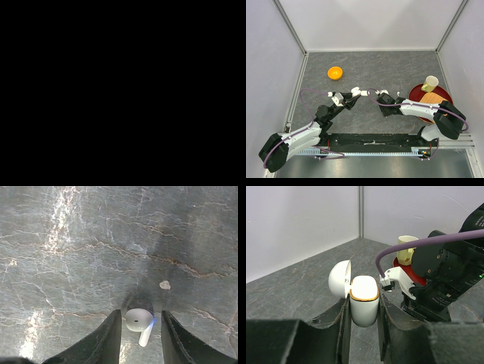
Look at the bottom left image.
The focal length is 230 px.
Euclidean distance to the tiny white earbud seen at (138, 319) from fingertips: 0.3 centimeters.
